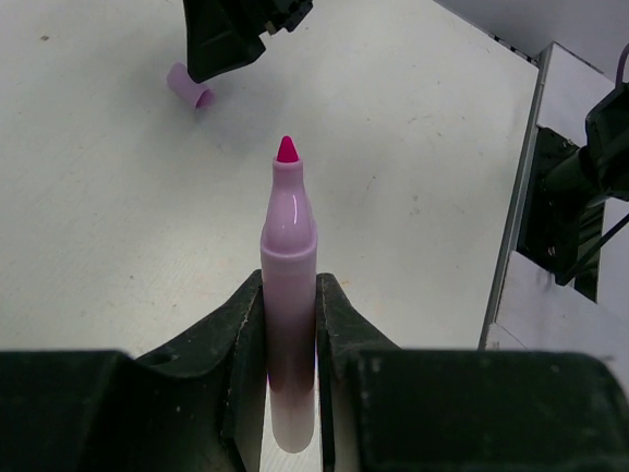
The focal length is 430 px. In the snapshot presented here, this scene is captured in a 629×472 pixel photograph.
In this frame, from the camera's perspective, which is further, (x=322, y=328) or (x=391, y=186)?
(x=391, y=186)

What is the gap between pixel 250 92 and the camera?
0.428 meters

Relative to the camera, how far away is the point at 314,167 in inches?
16.41

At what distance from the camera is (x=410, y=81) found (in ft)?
1.691

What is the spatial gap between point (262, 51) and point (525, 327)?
0.354m

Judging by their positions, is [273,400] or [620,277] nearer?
[273,400]

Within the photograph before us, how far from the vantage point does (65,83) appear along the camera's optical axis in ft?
1.198

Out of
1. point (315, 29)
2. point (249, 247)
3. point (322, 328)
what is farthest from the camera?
point (315, 29)

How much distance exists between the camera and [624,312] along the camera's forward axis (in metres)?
0.485

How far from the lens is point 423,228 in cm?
43.1

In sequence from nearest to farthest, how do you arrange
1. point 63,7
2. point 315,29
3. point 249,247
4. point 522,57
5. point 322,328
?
point 322,328 → point 249,247 → point 63,7 → point 315,29 → point 522,57

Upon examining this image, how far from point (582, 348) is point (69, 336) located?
0.474m

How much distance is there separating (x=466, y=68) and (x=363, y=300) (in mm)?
368

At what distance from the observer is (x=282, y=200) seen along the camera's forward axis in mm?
104

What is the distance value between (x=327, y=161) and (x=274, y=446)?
25.7 cm

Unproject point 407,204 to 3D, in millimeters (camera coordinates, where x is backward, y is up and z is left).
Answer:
(-437, 32, -94)

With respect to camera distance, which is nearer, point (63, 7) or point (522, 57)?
point (63, 7)

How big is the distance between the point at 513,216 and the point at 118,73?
43.3 cm

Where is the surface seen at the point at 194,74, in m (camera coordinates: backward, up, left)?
(-0.337, 0.128, 0.095)

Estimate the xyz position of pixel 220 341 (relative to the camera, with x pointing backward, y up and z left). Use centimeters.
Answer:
(-8.6, -2.1, 1.9)

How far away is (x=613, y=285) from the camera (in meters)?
0.496

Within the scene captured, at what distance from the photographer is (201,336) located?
0.090m

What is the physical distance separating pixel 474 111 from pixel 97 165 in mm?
432
